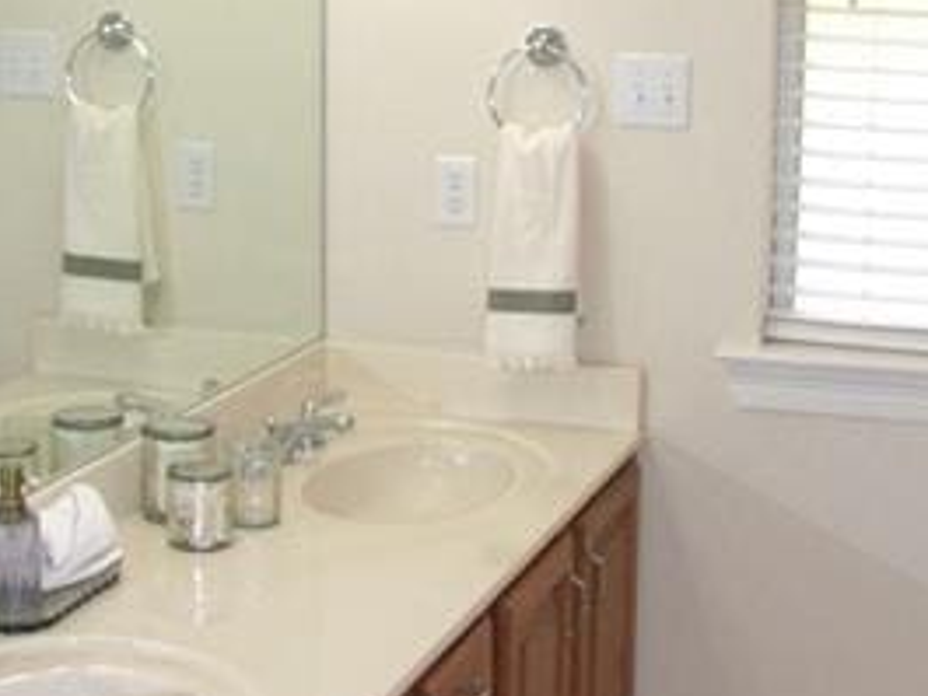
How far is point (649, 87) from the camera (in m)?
3.301
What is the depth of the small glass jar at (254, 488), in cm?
283.0
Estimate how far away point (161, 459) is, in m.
2.818
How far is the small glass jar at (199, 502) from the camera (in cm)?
272.7
